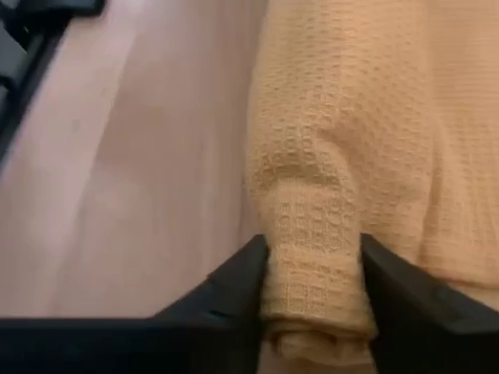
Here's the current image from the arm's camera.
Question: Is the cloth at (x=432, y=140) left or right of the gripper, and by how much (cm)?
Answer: 4.4 cm to the right

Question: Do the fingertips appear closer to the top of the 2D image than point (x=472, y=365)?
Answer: yes

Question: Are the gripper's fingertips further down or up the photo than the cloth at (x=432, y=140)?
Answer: down

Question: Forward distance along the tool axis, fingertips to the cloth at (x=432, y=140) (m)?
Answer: 0.025 m

